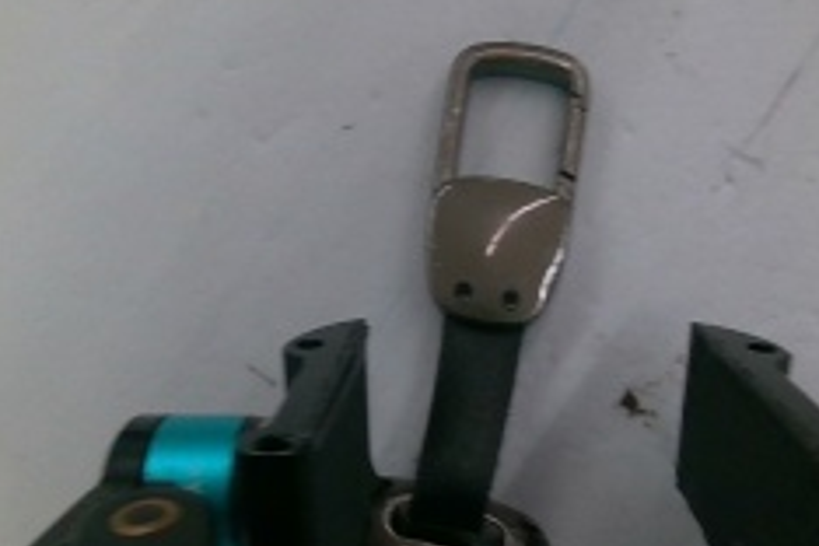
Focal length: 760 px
In reality, the dark grey carabiner-style clip is 2.0 centimeters wide.
At full length, the dark grey carabiner-style clip measures close to 4.1 centimeters.
